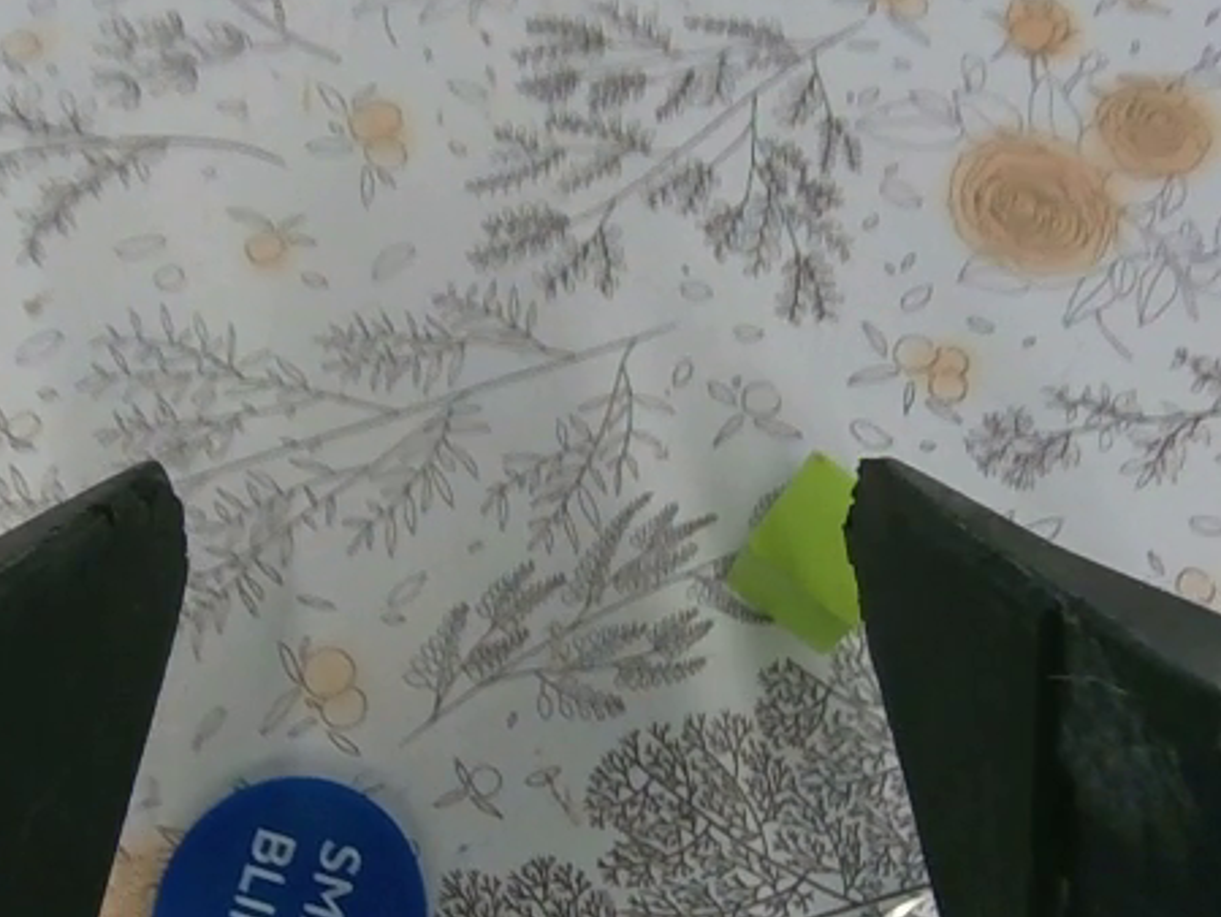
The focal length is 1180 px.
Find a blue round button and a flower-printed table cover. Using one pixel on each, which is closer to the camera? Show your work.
Blue round button: at (291, 885), depth ~ 20.8 cm
Flower-printed table cover: at (465, 107), depth ~ 28.7 cm
Depths: 20.8 < 28.7
Closer to the camera: blue round button
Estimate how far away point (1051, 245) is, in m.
0.27
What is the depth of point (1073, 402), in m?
0.25
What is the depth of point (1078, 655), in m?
0.09
